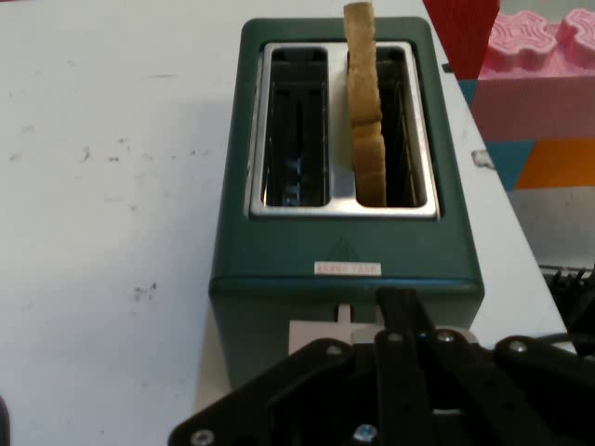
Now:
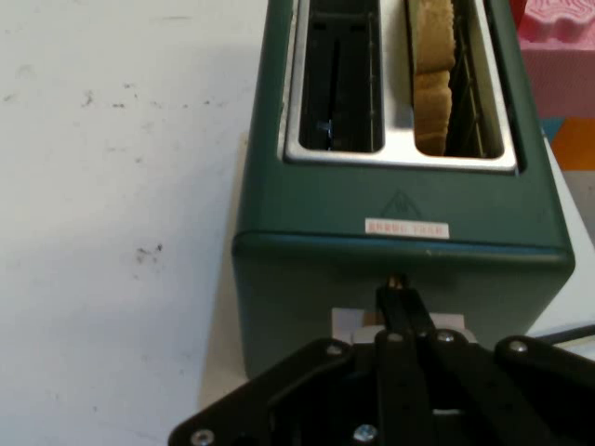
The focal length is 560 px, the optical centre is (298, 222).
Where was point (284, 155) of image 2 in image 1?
[250, 212]
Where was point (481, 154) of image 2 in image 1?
[414, 202]
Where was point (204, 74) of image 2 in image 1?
[190, 127]
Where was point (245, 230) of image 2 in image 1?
[219, 276]
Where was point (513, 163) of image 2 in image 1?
[434, 210]
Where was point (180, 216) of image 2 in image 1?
[172, 257]
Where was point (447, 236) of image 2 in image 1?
[380, 273]
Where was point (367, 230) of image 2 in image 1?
[316, 272]
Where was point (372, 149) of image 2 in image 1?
[324, 201]
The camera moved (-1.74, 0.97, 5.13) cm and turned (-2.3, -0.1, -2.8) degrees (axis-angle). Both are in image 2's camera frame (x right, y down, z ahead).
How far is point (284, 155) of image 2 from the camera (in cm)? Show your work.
Match in image 1: (250, 212)
Lens distortion: small
Corrected for the turn = (250, 212) rotated by (2.3, 0.1, 2.8) degrees = (252, 187)
Shift in x = 252 - 284 = -32 px
Pixels from centre = 252 - 298 = -46 px
Depth = (focal length · move right - pixels from centre · move ahead) / shift = (560 · (-1.74) - (-46) · 5.13) / (-32) = (-974.4 - (-235.98)) / (-32) = -738.42 / (-32) = 23.1 cm
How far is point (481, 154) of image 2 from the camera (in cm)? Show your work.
Match in image 1: (414, 202)
Lens distortion: small
Corrected for the turn = (414, 202) rotated by (2.3, 0.1, 2.8) degrees = (417, 185)
Shift in x = 417 - 481 = -64 px
Pixels from centre = 417 - 298 = 119 px
Depth = (focal length · move right - pixels from centre · move ahead) / shift = (560 · (-1.74) - 119 · 5.13) / (-64) = (-974.4 - 610.47) / (-64) = -1584.87 / (-64) = 24.8 cm
